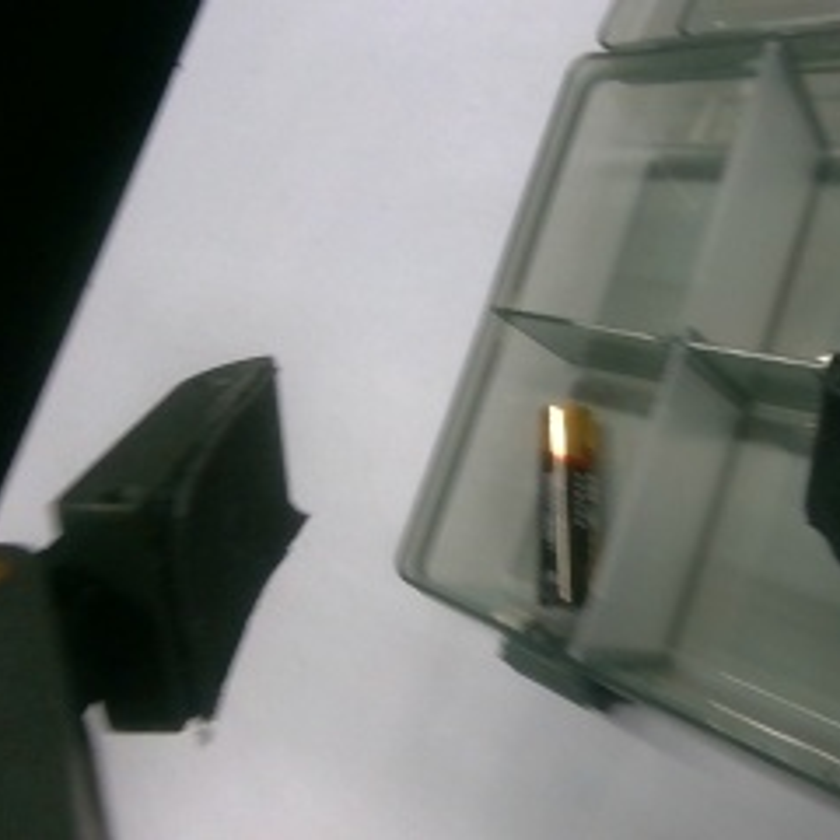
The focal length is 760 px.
At its longest, the black-and-gold battery measures roughly five centimetres.
